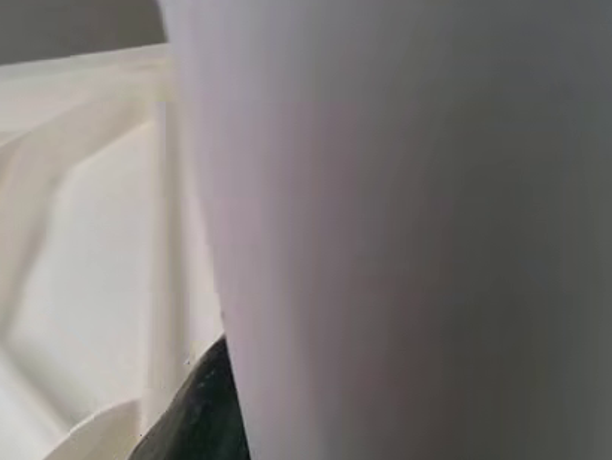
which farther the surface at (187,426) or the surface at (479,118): surface at (187,426)
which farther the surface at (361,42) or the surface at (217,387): surface at (217,387)
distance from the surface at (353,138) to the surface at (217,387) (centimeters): 4
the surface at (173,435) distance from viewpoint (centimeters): 6
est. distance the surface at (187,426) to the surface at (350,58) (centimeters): 4
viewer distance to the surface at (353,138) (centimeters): 5
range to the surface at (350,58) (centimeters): 4
